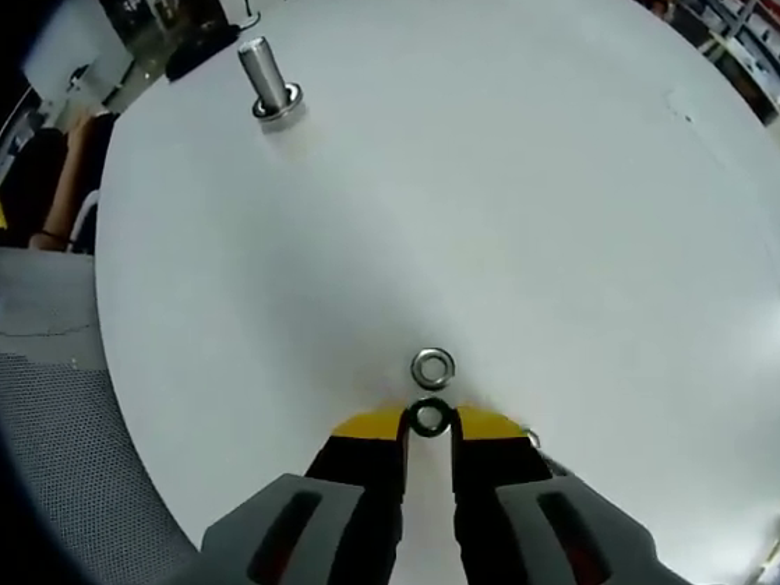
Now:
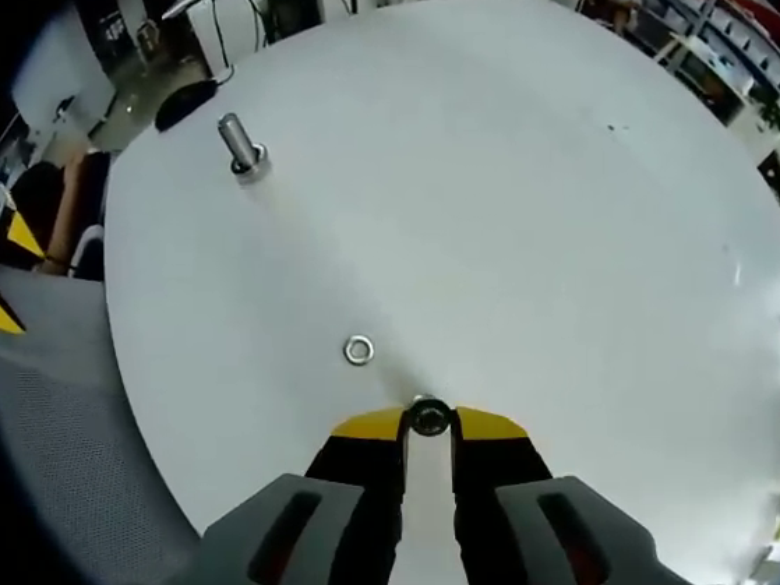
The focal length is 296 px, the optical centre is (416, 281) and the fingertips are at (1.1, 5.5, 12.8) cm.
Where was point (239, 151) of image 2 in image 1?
[265, 87]
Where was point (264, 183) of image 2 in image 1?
[294, 131]
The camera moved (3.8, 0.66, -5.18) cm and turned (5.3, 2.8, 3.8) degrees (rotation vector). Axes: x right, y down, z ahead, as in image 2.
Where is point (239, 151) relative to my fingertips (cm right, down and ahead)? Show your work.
In image 1: (265, 87)
Lens distortion: too large to triangulate
Depth ≈ 19.4 cm
Right of the camera ≈ -14.6 cm
Down from the camera ≈ -10.7 cm
From the fingertips = (right, down, depth) − fingertips = (-14.6, -10.7, 19.4) − (1.1, 5.5, 12.8) = (-15.7, -16.2, 6.6) cm
Would the fingertips close on that exact spot? no
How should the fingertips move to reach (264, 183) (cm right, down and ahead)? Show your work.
In image 1: (294, 131)
Lens distortion: too large to triangulate
Depth ≈ 22.2 cm
Right of the camera ≈ -13.2 cm
Down from the camera ≈ -8.5 cm
From the fingertips = (right, down, depth) − fingertips = (-13.2, -8.5, 22.2) − (1.1, 5.5, 12.8) = (-14.3, -14.0, 9.4) cm
Would the fingertips close on that exact spot? no
